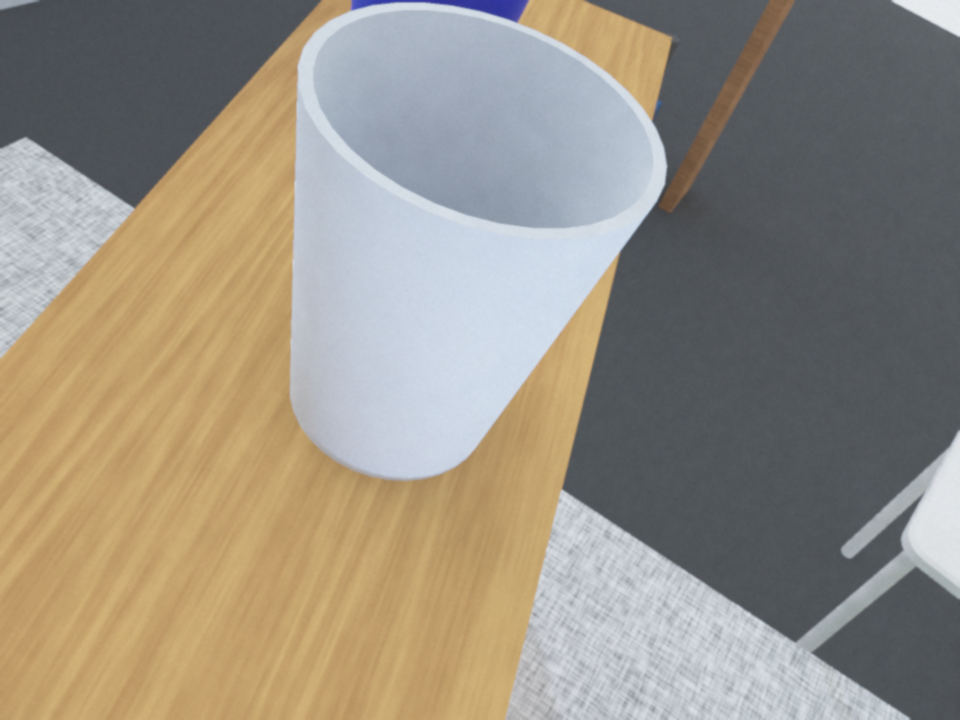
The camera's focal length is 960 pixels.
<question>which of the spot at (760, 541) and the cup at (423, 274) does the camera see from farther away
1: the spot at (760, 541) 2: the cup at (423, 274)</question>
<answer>1</answer>
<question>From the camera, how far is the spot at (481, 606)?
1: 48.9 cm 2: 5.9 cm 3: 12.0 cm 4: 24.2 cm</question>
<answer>4</answer>
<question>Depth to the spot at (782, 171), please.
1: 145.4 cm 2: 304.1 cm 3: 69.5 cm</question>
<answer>2</answer>
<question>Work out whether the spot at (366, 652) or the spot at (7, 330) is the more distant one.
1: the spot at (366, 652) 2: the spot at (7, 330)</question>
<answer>2</answer>
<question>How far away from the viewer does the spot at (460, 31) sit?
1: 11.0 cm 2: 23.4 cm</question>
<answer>2</answer>
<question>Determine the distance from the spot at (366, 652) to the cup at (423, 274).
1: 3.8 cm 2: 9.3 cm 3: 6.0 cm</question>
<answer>2</answer>
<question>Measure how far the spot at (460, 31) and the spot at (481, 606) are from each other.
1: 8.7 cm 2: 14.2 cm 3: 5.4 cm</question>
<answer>2</answer>
